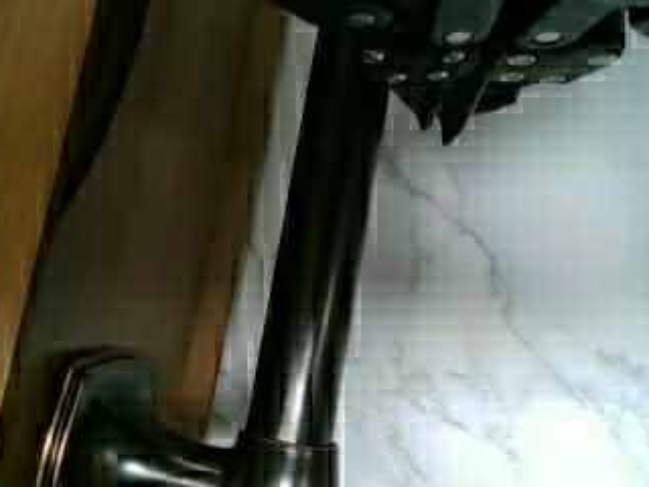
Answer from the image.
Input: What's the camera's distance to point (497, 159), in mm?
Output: 219
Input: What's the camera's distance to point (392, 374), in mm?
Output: 213
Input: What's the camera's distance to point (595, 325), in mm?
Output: 208
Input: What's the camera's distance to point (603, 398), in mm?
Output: 205
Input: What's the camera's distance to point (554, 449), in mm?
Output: 204
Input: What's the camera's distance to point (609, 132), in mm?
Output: 214
